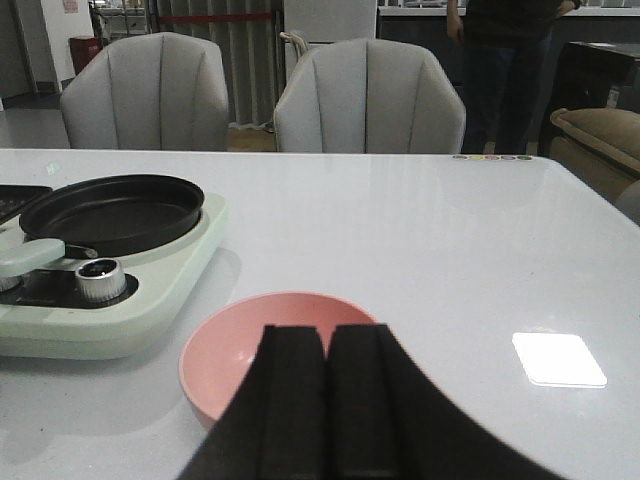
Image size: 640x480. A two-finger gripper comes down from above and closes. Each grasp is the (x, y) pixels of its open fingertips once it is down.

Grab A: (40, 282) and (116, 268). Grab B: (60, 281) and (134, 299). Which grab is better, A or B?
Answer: B

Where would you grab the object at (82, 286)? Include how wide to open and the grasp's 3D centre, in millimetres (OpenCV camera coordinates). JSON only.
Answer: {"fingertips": [[62, 294], [140, 278]], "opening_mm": 54, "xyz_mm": [-161, 44, 373]}

